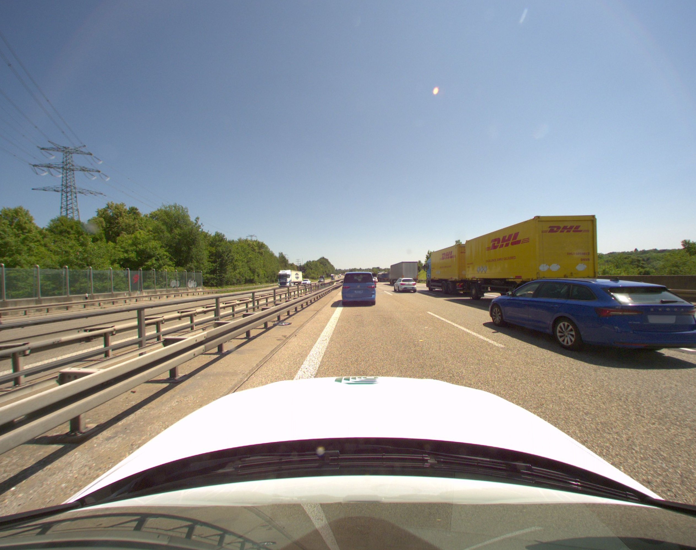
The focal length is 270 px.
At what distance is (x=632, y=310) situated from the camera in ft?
14.2

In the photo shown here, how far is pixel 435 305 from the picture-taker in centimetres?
1426

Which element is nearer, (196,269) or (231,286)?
(196,269)

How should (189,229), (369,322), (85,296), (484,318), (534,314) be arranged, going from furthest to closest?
(189,229) → (85,296) → (484,318) → (369,322) → (534,314)

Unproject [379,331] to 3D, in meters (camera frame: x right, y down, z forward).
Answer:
(0.89, 1.58, 7.51)

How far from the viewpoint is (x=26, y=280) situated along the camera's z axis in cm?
2628

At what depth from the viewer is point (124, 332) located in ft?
19.9

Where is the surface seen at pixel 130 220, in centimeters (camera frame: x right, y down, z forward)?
(-3492, -859, 4362)

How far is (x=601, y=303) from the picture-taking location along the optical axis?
4.74 metres

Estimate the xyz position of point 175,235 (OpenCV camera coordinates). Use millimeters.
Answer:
(-25669, -5762, 40285)

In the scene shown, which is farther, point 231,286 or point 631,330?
point 231,286

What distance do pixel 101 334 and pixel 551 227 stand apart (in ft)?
48.2

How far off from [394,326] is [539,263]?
7435 mm

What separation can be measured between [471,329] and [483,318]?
7.21 feet

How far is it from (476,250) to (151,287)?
35.7 meters

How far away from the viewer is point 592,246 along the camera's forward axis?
10925mm

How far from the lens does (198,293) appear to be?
1636 inches

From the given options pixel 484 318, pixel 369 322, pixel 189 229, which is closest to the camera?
pixel 369 322

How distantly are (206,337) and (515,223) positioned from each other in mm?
13724

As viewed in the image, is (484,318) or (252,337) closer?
(252,337)

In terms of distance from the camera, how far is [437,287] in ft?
83.2

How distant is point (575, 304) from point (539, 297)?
1081 mm

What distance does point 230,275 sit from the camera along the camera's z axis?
56079 millimetres
